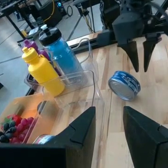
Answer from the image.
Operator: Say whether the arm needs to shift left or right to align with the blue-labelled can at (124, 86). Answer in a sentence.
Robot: The side of the gripper that the blue-labelled can at (124, 86) is on is the right.
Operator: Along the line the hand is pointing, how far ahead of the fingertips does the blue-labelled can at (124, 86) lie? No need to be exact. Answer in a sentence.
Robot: To be level with the blue-labelled can at (124, 86), the gripper must still advance 26 centimetres.
